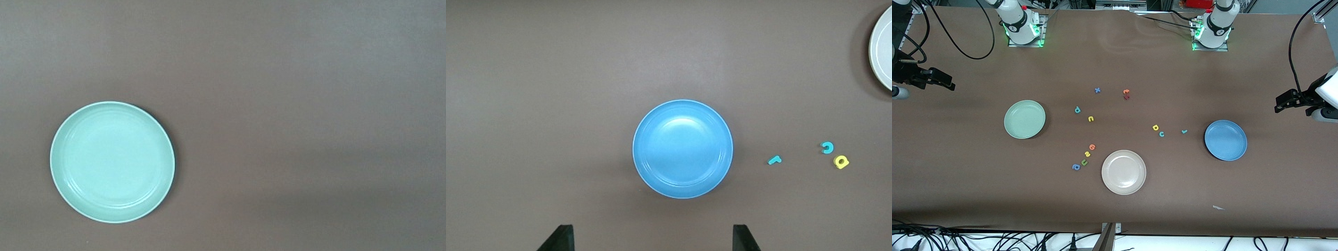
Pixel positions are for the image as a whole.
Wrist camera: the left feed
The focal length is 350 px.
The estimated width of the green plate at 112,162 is 19.9 cm.
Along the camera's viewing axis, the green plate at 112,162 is 56.4 cm out.
